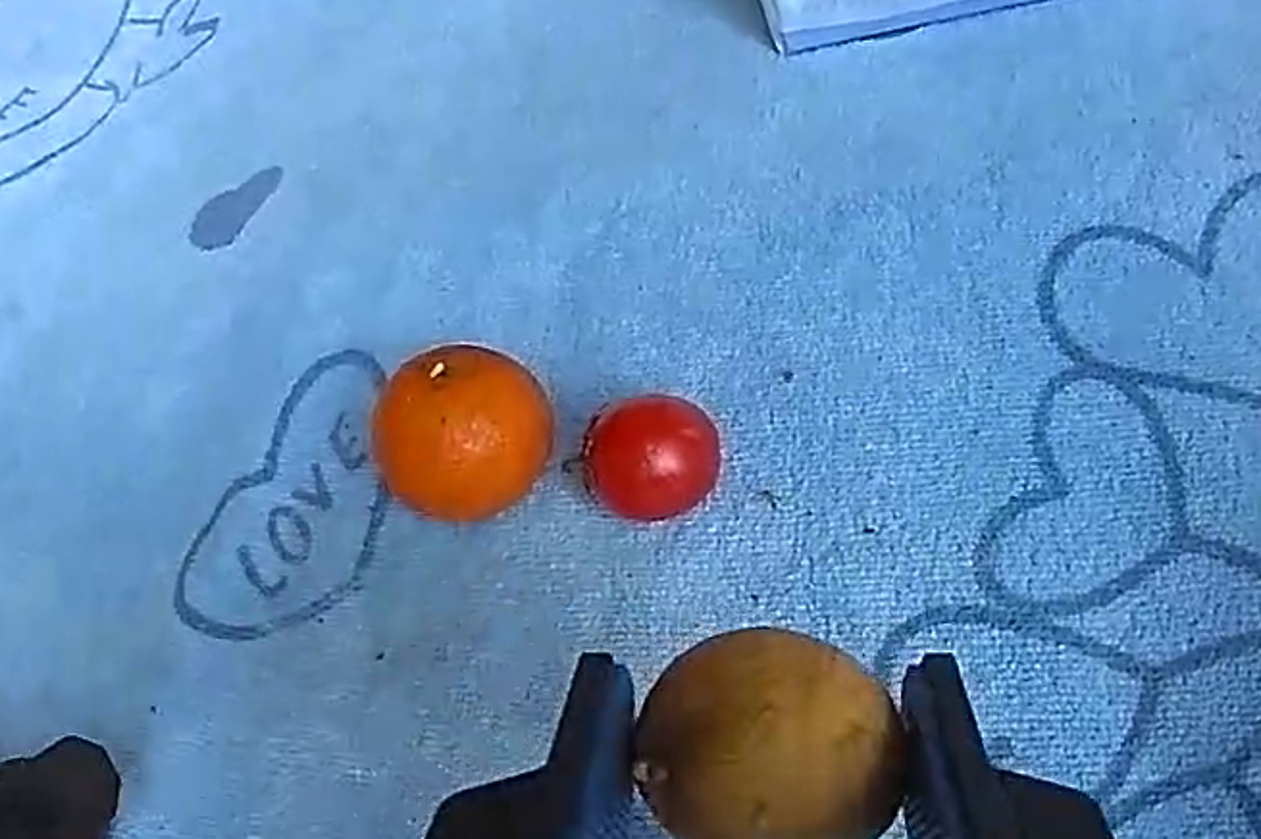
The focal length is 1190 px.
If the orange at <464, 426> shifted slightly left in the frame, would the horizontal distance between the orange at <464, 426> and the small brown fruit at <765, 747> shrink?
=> no
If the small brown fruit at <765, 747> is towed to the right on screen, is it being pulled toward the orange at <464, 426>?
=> no
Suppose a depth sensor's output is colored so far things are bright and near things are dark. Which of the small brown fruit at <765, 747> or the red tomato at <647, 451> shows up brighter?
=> the red tomato
